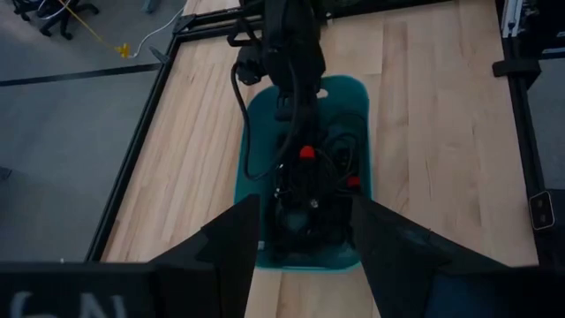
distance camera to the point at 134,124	205.5cm
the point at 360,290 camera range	41.3cm
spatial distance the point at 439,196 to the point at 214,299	44.9cm
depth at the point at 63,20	298.5cm
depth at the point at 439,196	43.0cm
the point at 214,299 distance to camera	5.6cm
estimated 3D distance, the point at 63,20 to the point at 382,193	387.1cm
